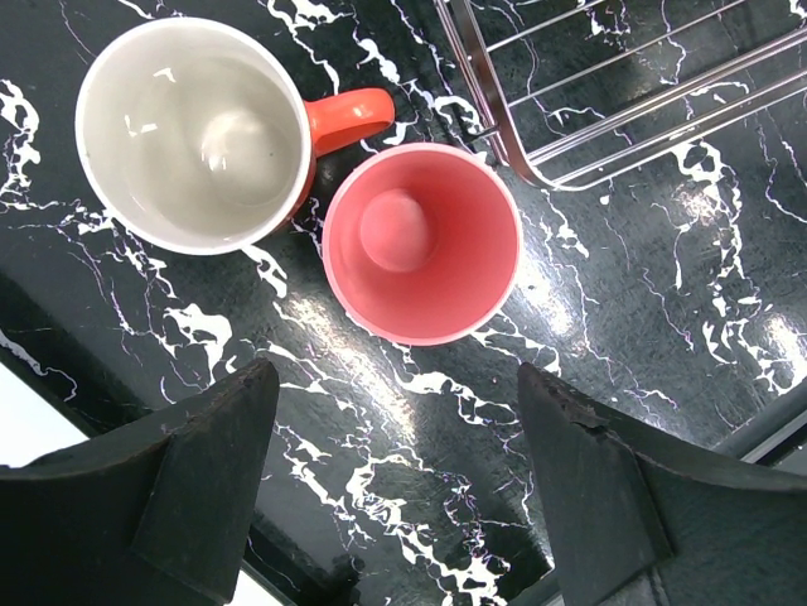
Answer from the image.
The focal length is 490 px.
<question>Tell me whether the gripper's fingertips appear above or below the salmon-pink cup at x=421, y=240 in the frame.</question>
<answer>below</answer>
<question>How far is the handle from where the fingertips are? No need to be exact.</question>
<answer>106 mm</answer>
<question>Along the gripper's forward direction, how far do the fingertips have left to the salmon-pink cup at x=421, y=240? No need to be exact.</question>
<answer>137 mm</answer>
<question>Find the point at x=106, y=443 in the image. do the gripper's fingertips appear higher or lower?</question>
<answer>higher</answer>
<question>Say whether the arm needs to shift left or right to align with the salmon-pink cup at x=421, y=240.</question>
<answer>right</answer>
